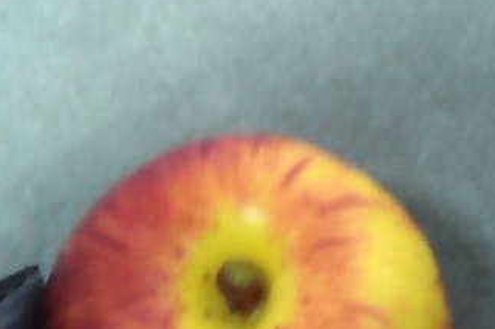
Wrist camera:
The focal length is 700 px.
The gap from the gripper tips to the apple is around 2cm.
